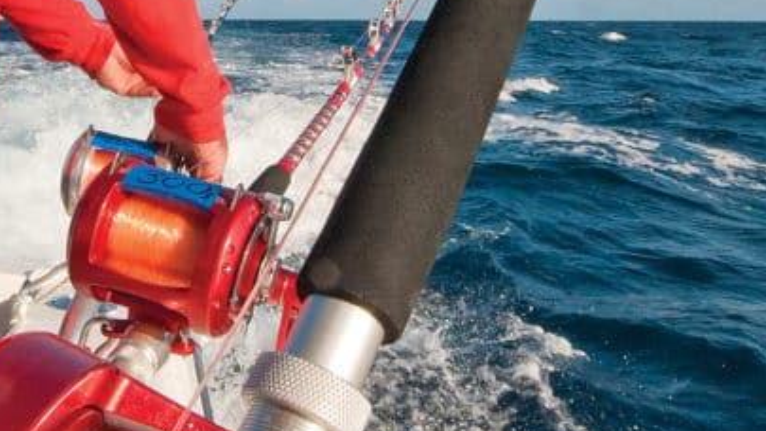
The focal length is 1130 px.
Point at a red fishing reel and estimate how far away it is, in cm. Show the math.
Location: (167, 237)
Edge pixels: (61, 180), (284, 295)
Size in the image = √((284 - 61)² + (295 - 180)²) = 251 px
Real size ≈ 17.9 cm
Distance = focal length · real size / size in the image = 1130 · 17.9 / 251 = 80.6 cm
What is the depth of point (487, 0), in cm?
98.0
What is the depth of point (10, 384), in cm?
60.3
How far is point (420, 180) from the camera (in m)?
0.86
